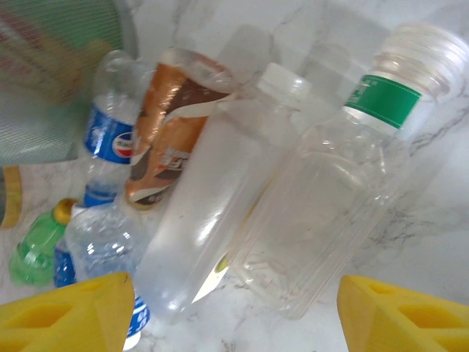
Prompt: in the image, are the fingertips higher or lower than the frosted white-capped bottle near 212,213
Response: Lower

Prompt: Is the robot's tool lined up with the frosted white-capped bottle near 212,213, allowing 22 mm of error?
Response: No

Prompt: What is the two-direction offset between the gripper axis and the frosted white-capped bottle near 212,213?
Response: 0.6 in left / 1.1 in down

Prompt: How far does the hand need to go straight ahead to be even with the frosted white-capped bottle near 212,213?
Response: 3.7 in

